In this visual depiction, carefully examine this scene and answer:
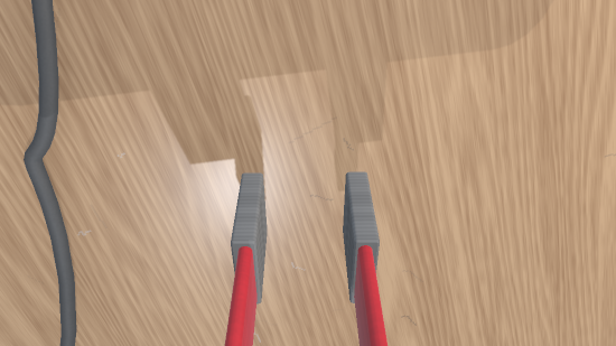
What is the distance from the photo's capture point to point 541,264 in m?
0.194

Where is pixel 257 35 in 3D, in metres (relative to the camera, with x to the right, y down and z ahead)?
(-0.015, -0.040, 0.139)

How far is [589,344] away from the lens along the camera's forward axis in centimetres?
21.9

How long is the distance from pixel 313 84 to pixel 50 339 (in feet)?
0.436

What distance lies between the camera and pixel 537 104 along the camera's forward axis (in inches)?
6.36

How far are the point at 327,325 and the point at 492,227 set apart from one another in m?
0.073

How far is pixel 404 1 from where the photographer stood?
0.140 m

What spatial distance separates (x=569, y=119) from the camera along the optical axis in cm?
16.6

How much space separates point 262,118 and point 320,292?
0.242ft

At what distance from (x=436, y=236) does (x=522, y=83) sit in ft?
0.202

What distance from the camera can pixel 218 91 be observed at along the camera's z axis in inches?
5.68

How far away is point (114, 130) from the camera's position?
145mm

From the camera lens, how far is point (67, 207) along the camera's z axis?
15.4 centimetres

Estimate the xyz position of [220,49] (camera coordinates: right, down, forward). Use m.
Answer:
(-0.025, -0.036, 0.139)

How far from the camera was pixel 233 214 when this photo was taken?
16.4 cm

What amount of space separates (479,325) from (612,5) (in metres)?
0.129

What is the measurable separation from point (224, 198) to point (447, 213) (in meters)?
0.080

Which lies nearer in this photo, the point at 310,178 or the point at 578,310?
the point at 310,178

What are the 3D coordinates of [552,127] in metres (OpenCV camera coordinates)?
(0.084, -0.016, 0.166)
